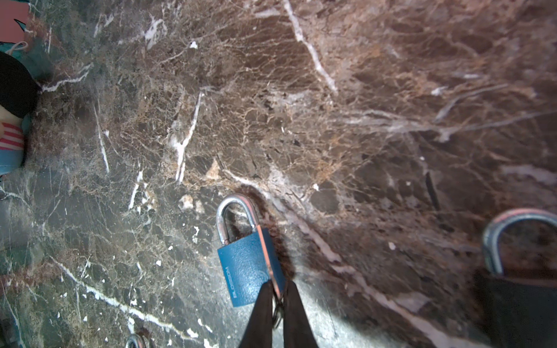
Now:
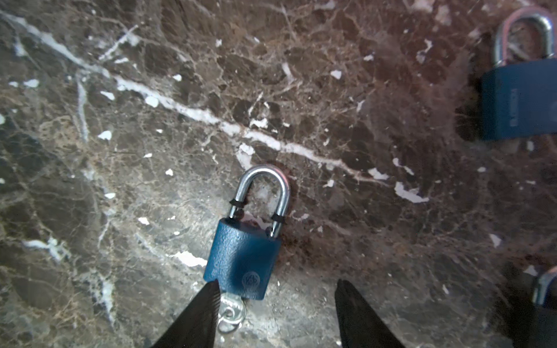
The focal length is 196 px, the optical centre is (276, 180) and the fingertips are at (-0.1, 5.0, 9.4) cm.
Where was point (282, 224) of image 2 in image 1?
out of view
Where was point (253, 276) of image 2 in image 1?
out of view
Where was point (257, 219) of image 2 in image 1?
out of view
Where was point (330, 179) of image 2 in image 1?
[169, 339]
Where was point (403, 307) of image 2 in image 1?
out of view
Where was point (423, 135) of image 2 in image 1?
[210, 298]
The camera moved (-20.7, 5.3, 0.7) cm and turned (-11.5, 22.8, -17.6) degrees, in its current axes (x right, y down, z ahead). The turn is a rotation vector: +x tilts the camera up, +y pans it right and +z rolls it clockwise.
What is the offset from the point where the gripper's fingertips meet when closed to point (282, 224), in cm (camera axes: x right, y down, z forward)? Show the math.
In image 1: out of view, so can't triangulate
Depth by eye ≈ 11.5 cm
Right of the camera ≈ 0.4 cm
Down from the camera ≈ 2.4 cm
From the fingertips = (right, down, depth) − fingertips = (0.4, 2.4, 11.5) − (-0.1, 5.0, 9.4) = (0.5, -2.6, 2.1) cm
Between the fingers? no
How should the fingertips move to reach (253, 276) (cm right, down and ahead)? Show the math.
In image 1: out of view, so can't triangulate
Depth by eye ≈ 10.9 cm
Right of the camera ≈ -1.3 cm
Down from the camera ≈ 5.0 cm
From the fingertips = (right, down, depth) − fingertips = (-1.3, 5.0, 10.9) − (-0.1, 5.0, 9.4) = (-1.2, 0.0, 1.5) cm
Between the fingers? maybe
